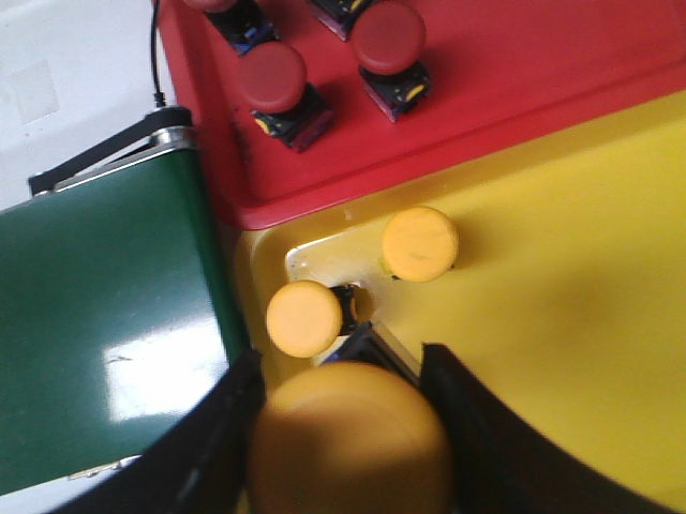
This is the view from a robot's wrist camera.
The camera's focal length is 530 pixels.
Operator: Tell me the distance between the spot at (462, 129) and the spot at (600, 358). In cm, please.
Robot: 16 centimeters or so.
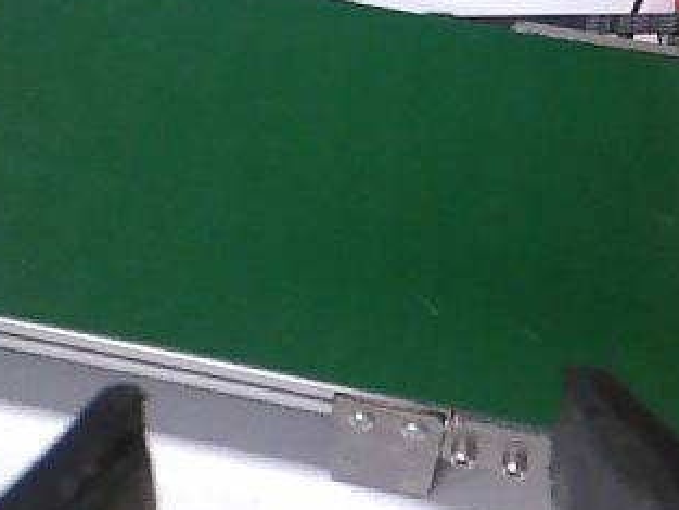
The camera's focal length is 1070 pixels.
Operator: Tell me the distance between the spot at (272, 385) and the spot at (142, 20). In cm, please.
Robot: 14 centimeters or so.
